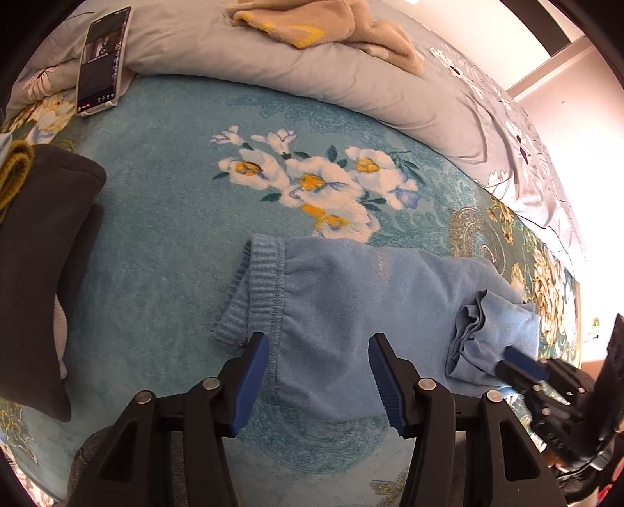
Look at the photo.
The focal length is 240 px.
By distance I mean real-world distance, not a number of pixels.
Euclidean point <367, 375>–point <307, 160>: 21 cm.
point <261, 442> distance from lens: 16 cm.
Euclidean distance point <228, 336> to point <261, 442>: 10 cm.
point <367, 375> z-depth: 17 cm.
